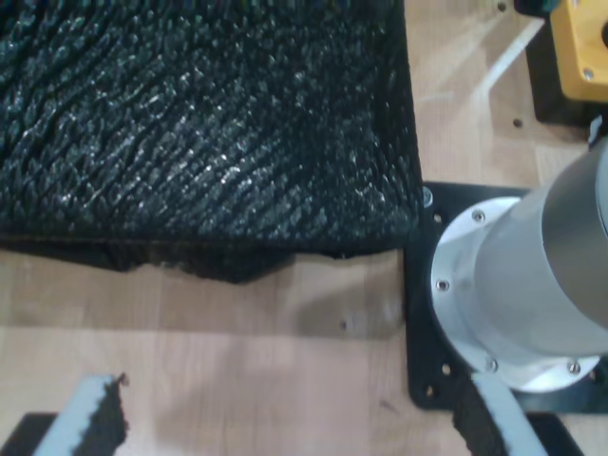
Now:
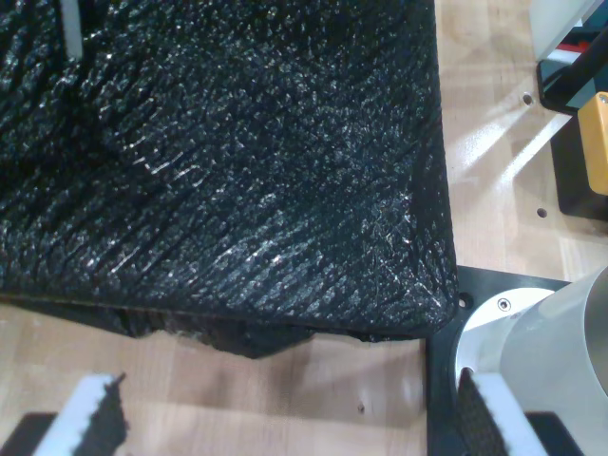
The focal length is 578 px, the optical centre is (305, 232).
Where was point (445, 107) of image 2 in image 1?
[414, 20]
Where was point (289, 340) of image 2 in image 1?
[269, 264]
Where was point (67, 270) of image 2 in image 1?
[42, 208]
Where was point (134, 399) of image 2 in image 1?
[127, 330]
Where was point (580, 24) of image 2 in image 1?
out of view
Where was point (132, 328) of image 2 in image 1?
[119, 263]
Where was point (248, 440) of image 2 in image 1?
[238, 358]
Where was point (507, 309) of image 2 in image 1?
[482, 220]
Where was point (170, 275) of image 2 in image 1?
[140, 206]
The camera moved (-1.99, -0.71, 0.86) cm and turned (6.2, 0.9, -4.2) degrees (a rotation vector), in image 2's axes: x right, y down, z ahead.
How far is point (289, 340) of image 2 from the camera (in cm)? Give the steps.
In image 1: (269, 264)
Lens distortion: small
Without the rotation = (269, 264) rotated by (-6.2, -0.9, 4.2) degrees = (255, 324)
Parallax in x = 255 − 289 = -34 px
Pixels from centre = 255 − 305 = -50 px
Depth = (focal length × move right − pixels from centre × move ahead) ÷ parallax = (578 × (-1.99) − (-50) × 0.86) ÷ (-34) = (-1150.22 − (-43)) ÷ (-34) = -1107.22 ÷ (-34) = 32.6 cm
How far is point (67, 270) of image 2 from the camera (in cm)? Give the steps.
In image 1: (42, 208)
Lens distortion: small
Without the rotation = (42, 208) rotated by (-6.2, -0.9, 4.2) degrees = (31, 251)
Parallax in x = 31 − 67 = -36 px
Pixels from centre = 31 − 305 = -274 px
Depth = (focal length × move right − pixels from centre × move ahead) ÷ parallax = (578 × (-1.99) − (-274) × 0.86) ÷ (-36) = (-1150.22 − (-235.64)) ÷ (-36) = -914.58 ÷ (-36) = 25.4 cm
